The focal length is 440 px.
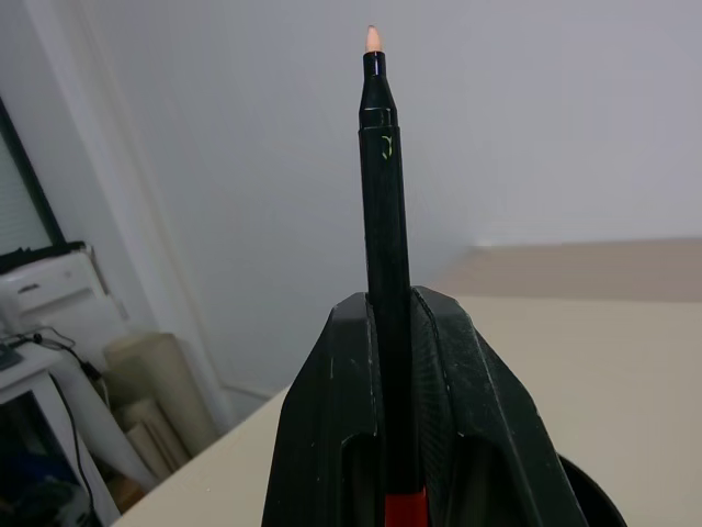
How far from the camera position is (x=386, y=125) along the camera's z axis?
3.58 inches

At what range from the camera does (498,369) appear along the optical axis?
0.068 metres

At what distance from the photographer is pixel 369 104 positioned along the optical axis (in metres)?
0.092

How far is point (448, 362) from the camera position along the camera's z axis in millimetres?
68

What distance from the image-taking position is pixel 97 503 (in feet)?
3.376

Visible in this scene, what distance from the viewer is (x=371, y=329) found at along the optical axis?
0.078 metres

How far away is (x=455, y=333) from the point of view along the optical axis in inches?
2.96

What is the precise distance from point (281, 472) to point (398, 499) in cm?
3.8

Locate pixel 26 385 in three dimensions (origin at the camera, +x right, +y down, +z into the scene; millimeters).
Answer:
(-706, 259, 922)

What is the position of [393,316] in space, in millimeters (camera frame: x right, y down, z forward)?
(9, 10, 89)

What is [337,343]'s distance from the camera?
7.4 cm

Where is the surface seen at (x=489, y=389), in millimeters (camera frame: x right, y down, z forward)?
(21, 18, 64)

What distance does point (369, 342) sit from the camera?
0.241ft
